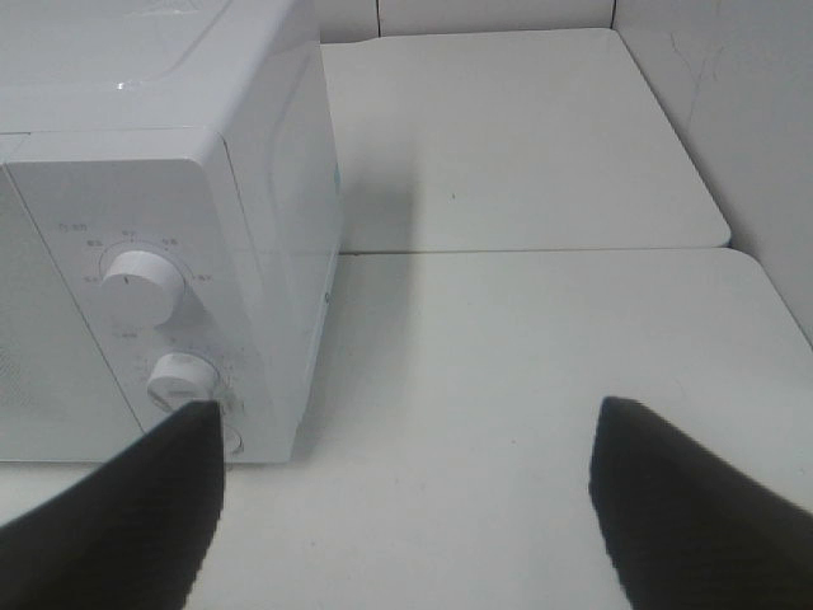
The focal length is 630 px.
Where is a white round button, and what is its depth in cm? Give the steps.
Pixel: (142, 285)
Edges: (125, 321), (158, 255)
Size in the image = sqrt((158 - 125)^2 + (321 - 255)^2) = 74 px
Actual size ≈ 3.9 cm
Distance from the camera = focal length * actual size / size in the image = 630 * 3.9 / 74 = 33.2 cm
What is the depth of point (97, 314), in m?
0.346
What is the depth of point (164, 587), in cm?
9.4
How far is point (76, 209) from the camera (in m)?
0.300
